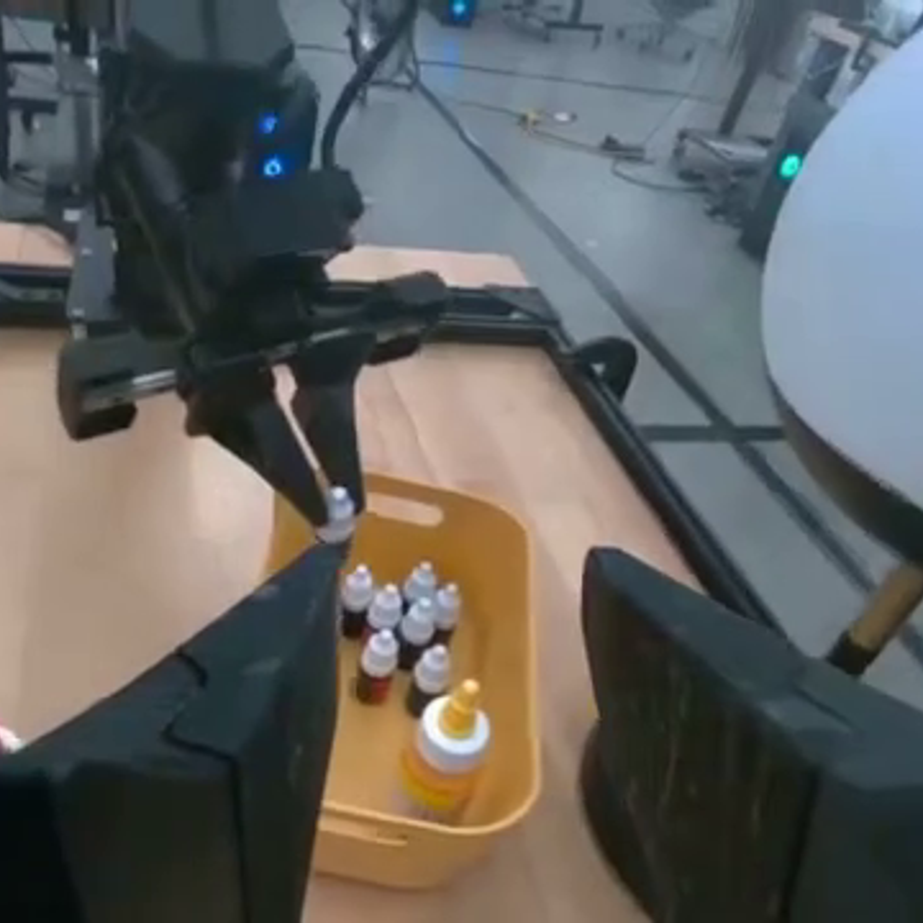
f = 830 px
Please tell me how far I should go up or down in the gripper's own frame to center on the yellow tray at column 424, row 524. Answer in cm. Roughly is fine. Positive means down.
16
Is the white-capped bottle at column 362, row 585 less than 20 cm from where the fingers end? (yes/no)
no
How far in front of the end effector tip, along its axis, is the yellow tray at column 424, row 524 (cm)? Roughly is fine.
37
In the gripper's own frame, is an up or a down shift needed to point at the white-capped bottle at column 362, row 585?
down
